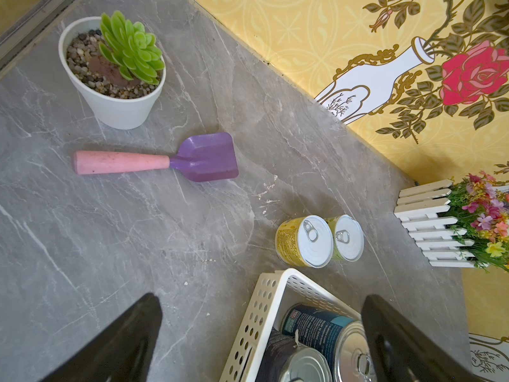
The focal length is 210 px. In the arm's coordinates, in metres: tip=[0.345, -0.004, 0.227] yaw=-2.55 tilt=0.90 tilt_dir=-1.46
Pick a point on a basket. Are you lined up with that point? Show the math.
Basket: at (274, 291)
Spot straight below the gripper: (172, 272)
Gap right in the picture ≈ 0.108 m
Gap up in the picture ≈ -0.020 m
Picture right, in the arm's axes = (cos(yaw), sin(yaw)) = (cos(-2.55), sin(-2.55)) = (-0.830, -0.558)
Picture up, in the arm's axes = (-sin(yaw), cos(yaw)) = (0.558, -0.830)
Move = gap right × picture right + gap up × picture up = 0.108 × (-0.830, -0.558) + (-0.020) × (0.558, -0.830) = (-0.101, -0.044) m
Goal = tip + move = (0.345, -0.004) + (-0.101, -0.044) = (0.244, -0.048) m
Distance to move = √((-0.101)² + (-0.044)²) = 0.110 m
Lined up (within 0.02 m)? 0.110 ≥ 0.02, so no
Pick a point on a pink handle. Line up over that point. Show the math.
Pink handle: at (92, 162)
Spot straight below the gripper: (172, 272)
Gap right in the picture ≈ -0.102 m
Gap up in the picture ≈ 0.113 m
Picture right, in the arm's axes = (cos(yaw), sin(yaw)) = (cos(-2.55), sin(-2.55)) = (-0.830, -0.558)
Picture up, in the arm's axes = (-sin(yaw), cos(yaw)) = (0.558, -0.830)
Move = gap right × picture right + gap up × picture up = -0.102 × (-0.830, -0.558) + 0.113 × (0.558, -0.830) = (0.148, -0.037) m
Goal = tip + move = (0.345, -0.004) + (0.148, -0.037) = (0.493, -0.041) m
Distance to move = √(0.148² + (-0.037)²) = 0.153 m
Lined up already (within 0.02 m)? 0.153 ≥ 0.02, so no
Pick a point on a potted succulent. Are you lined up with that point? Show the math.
Potted succulent: at (111, 57)
Spot straight below the gripper: (172, 272)
Gap right in the picture ≈ -0.093 m
Gap up in the picture ≈ 0.186 m
Picture right, in the arm's axes = (cos(yaw), sin(yaw)) = (cos(-2.55), sin(-2.55)) = (-0.830, -0.558)
Picture up, in the arm's axes = (-sin(yaw), cos(yaw)) = (0.558, -0.830)
Move = gap right × picture right + gap up × picture up = -0.093 × (-0.830, -0.558) + 0.186 × (0.558, -0.830) = (0.181, -0.102) m
Goal = tip + move = (0.345, -0.004) + (0.181, -0.102) = (0.526, -0.106) m
Distance to move = √(0.181² + (-0.102)²) = 0.208 m
Lined up (within 0.02 m)? 0.208 ≥ 0.02, so no
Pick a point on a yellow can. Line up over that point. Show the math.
Yellow can: at (304, 236)
Spot straight below the gripper: (172, 272)
Gap right in the picture ≈ 0.176 m
Gap up in the picture ≈ 0.045 m
Picture right, in the arm's axes = (cos(yaw), sin(yaw)) = (cos(-2.55), sin(-2.55)) = (-0.830, -0.558)
Picture up, in the arm's axes = (-sin(yaw), cos(yaw)) = (0.558, -0.830)
Move = gap right × picture right + gap up × picture up = 0.176 × (-0.830, -0.558) + 0.045 × (0.558, -0.830) = (-0.121, -0.136) m
Goal = tip + move = (0.345, -0.004) + (-0.121, -0.136) = (0.224, -0.140) m
Distance to move = √((-0.121)² + (-0.136)²) = 0.182 m
Lined up already (within 0.02 m)? 0.182 ≥ 0.02, so no
